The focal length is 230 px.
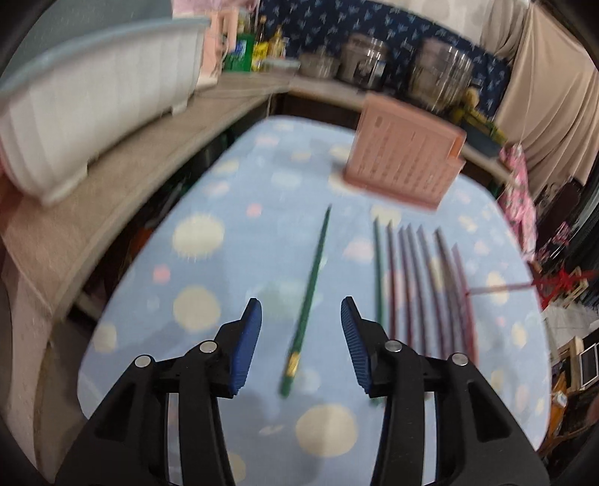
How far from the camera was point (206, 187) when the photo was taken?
303mm

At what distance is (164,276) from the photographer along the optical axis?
210 mm

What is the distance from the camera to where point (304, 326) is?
0.205m

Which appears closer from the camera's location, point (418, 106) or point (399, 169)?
point (399, 169)

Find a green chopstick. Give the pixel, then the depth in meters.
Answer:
(310, 280), 0.238 meters

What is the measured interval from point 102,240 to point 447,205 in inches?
21.13

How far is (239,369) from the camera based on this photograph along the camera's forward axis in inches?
2.87

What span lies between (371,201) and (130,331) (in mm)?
360

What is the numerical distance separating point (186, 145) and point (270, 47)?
37.27 inches

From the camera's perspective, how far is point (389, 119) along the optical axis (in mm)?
264

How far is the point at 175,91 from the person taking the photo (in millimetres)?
279

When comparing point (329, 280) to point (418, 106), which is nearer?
point (329, 280)

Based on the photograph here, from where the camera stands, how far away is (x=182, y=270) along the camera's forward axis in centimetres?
21.9

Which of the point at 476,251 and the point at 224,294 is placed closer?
the point at 224,294

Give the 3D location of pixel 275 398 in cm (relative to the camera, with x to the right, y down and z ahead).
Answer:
(-2.1, 13.0, 15.8)

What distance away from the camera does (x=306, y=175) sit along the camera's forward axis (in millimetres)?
358

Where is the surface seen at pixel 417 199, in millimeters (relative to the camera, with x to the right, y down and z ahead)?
(198, -72, 350)
